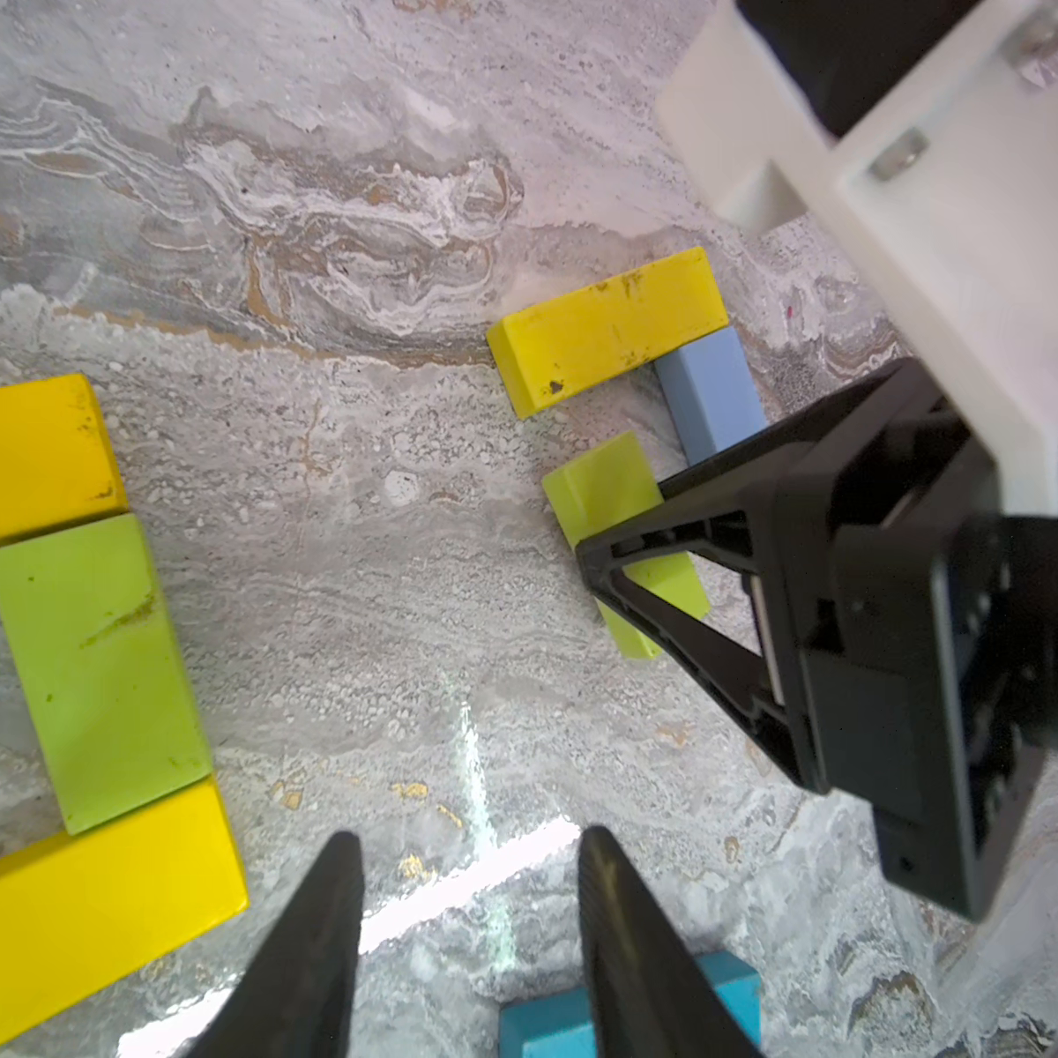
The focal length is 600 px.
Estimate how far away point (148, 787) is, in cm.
13.4
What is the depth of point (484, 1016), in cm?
17.6
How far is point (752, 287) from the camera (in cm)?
24.3
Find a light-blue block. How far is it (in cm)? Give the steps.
Position in the image: (704, 368)
Edges: (670, 409), (753, 380)
Size in the image = sqrt((753 - 670)^2 + (409 - 380)^2) = 88 px
Physical size: about 3.2 cm
Depth = focal length * physical size / size in the image = 600 * 3.2 / 88 = 21.8 cm
